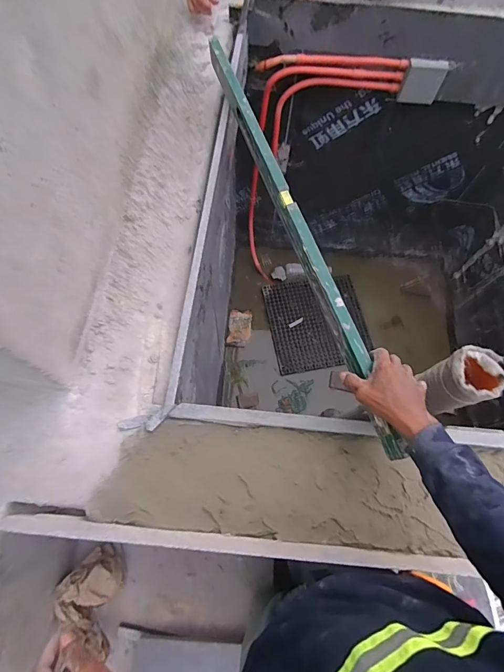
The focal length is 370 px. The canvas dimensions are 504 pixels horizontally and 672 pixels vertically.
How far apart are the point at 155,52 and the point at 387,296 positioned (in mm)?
1567

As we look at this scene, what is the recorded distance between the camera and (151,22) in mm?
872

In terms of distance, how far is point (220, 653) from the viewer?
0.794 m

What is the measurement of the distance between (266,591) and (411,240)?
1.731 m

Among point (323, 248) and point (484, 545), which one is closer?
point (484, 545)

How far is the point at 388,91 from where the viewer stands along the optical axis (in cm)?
124.1

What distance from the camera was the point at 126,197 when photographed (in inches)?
32.81

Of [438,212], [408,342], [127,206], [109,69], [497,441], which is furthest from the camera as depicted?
[408,342]

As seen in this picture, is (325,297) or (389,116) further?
(389,116)

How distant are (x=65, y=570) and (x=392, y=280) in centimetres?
189.6

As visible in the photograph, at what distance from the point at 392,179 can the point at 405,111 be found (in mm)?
346

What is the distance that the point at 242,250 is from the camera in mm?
2024

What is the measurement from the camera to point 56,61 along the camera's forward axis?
20.61 inches

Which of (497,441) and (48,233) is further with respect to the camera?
(497,441)

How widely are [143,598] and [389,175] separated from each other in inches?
67.23

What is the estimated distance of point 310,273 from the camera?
0.677 metres

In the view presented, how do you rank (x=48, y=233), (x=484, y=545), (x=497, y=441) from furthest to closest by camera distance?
(x=497, y=441) → (x=48, y=233) → (x=484, y=545)

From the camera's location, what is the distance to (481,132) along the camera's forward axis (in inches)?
53.54

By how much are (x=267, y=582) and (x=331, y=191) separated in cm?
155.9

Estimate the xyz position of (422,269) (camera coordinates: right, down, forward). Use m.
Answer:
(0.926, -0.363, 2.028)

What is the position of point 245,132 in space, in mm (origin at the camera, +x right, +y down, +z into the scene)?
(-14, -446, 817)

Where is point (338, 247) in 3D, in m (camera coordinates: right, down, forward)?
(0.473, -0.487, 2.048)

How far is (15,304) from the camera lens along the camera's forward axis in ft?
1.627
